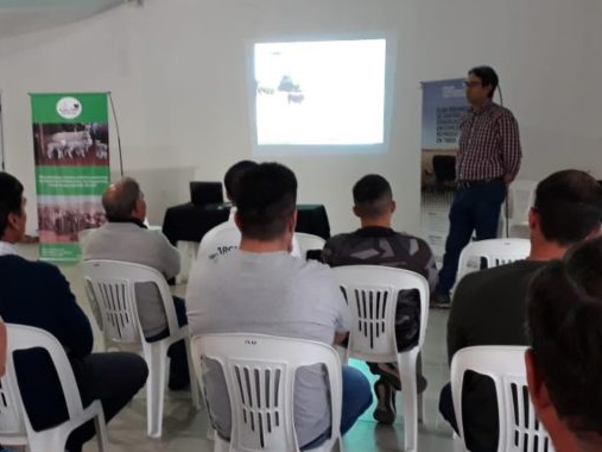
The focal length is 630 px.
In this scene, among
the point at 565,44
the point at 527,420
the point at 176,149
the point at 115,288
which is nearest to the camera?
the point at 527,420

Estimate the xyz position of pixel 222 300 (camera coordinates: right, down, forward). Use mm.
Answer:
(-243, 230, 1943)

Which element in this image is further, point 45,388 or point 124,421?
point 124,421

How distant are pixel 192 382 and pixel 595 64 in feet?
16.8

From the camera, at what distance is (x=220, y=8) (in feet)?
23.6

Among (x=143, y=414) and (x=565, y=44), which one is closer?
(x=143, y=414)

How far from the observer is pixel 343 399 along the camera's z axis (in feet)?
6.94

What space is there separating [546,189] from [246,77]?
5.52m

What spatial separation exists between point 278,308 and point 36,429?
35.1 inches

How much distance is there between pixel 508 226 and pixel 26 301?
16.3 ft

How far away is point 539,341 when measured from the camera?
76cm

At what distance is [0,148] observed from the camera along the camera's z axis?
8246mm

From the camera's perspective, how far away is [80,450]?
7.55 ft

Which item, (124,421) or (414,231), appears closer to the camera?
(124,421)

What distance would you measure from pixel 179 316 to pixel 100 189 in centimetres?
396

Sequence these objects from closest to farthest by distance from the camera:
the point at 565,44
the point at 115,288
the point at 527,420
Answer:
the point at 527,420
the point at 115,288
the point at 565,44

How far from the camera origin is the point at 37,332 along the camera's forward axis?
6.13 ft

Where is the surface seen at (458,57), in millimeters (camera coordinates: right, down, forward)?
(1609, -1716, 6581)

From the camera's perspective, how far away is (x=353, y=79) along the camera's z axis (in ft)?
21.7

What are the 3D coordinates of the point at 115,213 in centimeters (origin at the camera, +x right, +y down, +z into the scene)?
(-93, -6, 313)

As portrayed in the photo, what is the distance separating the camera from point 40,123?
6599 millimetres

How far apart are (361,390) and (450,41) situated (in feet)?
17.1

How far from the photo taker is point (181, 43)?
24.1ft
